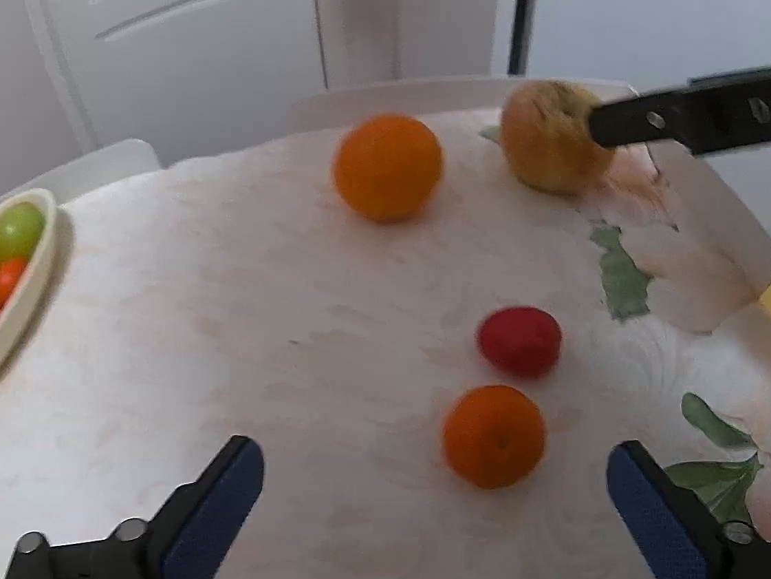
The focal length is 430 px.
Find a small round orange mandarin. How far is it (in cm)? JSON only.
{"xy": [495, 434], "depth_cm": 13.3}
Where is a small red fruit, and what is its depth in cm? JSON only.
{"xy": [518, 340], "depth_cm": 16.2}
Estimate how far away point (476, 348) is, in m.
0.185
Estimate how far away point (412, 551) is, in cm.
13.6
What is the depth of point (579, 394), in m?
0.172
